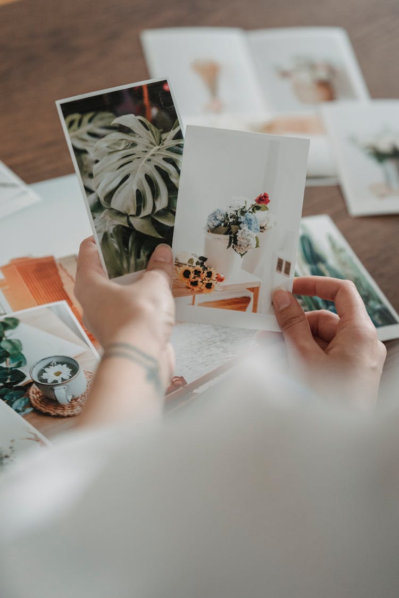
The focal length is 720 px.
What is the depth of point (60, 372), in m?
0.568
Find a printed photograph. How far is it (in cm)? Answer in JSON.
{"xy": [237, 224], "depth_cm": 56.6}
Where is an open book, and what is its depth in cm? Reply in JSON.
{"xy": [259, 79], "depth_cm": 83.3}
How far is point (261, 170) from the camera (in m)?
0.569
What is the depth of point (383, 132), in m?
0.805
